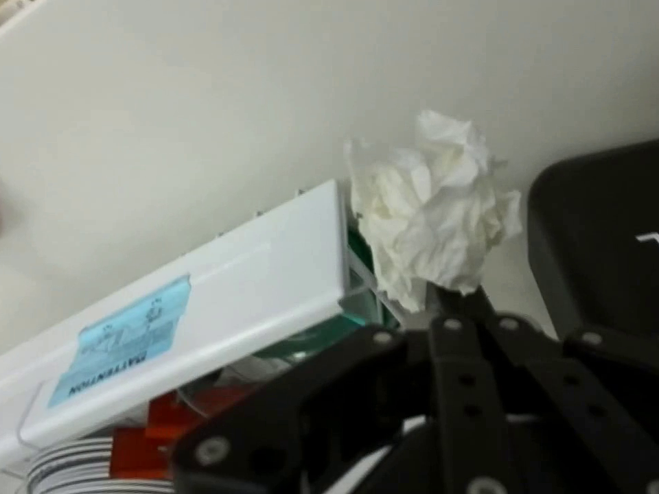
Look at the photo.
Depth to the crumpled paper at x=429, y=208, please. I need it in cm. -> 14.4
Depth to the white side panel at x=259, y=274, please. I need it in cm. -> 26.5
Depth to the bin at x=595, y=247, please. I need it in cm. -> 24.3
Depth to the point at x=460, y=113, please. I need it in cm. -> 31.5
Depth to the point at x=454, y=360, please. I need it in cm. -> 10.4
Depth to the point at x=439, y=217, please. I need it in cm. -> 14.4
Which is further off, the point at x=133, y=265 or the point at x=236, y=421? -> point at x=133, y=265
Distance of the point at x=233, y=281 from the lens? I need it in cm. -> 27.5
